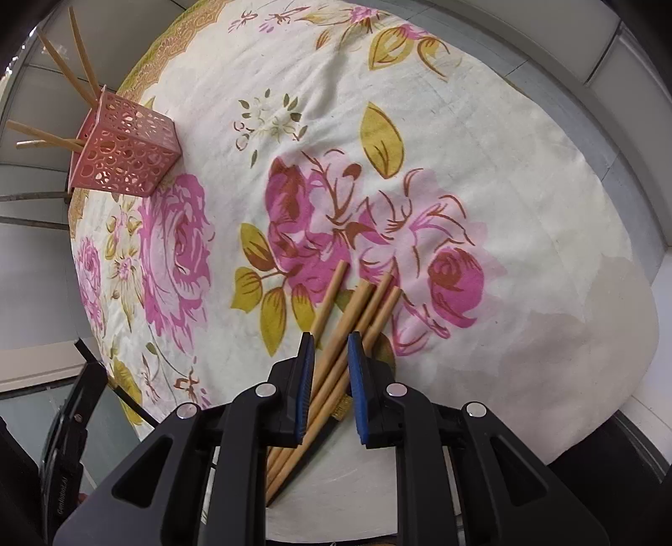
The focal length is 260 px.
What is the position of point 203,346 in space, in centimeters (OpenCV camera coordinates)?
(-10.4, 5.6, 18.7)

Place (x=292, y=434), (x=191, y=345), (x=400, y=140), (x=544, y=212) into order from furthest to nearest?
1. (x=191, y=345)
2. (x=400, y=140)
3. (x=544, y=212)
4. (x=292, y=434)

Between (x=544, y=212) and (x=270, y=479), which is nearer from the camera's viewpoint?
(x=544, y=212)

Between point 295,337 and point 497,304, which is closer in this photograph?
point 497,304

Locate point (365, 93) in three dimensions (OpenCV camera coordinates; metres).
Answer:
(0.022, -0.116, 0.132)

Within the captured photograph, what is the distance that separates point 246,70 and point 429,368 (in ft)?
0.897

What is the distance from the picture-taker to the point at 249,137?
0.166m

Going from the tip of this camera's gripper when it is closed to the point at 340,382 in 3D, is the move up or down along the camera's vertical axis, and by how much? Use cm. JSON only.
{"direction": "down", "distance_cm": 2.4}

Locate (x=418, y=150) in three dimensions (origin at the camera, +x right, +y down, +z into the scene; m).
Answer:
(0.047, -0.070, 0.124)

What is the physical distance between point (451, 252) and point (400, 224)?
30 millimetres

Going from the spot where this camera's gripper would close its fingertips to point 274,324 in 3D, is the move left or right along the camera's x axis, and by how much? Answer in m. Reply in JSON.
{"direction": "left", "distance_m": 0.038}

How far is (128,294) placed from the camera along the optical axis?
0.238 metres

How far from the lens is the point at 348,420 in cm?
14.4

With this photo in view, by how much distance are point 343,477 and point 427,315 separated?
0.132 m

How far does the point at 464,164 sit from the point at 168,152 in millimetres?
242

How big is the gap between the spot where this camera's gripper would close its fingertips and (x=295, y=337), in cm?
3.5

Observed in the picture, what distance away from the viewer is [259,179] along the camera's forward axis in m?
0.162

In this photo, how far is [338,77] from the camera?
13.7 centimetres

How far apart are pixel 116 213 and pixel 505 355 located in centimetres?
42.3

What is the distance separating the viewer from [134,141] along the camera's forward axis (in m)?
0.148

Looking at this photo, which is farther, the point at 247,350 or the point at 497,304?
the point at 247,350

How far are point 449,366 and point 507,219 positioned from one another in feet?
0.272

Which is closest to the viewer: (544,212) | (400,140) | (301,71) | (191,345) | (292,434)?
(292,434)

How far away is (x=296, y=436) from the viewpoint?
0.062 m

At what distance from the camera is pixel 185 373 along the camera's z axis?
20.0cm

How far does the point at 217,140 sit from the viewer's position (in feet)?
0.588

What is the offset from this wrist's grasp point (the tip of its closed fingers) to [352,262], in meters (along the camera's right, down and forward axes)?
(0.011, -0.045, 0.012)
